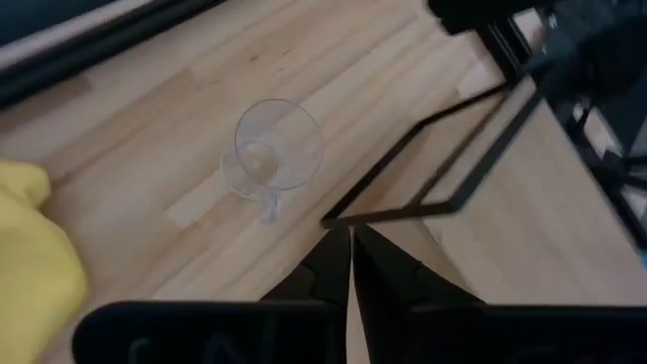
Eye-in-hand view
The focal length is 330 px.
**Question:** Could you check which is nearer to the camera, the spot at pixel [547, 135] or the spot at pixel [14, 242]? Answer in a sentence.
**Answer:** In this photo, of the spot at pixel [547, 135] and the spot at pixel [14, 242], the one closer to the camera is the spot at pixel [14, 242].

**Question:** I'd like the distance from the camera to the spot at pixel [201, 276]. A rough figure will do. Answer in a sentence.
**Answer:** Looking through the camera, the spot at pixel [201, 276] is about 29 cm away.

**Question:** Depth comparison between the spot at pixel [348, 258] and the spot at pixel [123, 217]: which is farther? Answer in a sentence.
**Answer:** In terms of distance to the camera, between the spot at pixel [348, 258] and the spot at pixel [123, 217] the larger belongs to the spot at pixel [123, 217].

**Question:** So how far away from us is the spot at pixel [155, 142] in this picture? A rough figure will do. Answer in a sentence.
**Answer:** The spot at pixel [155, 142] sits 29 cm from the camera.

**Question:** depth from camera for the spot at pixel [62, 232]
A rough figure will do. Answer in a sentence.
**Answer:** The spot at pixel [62, 232] sits 23 cm from the camera.

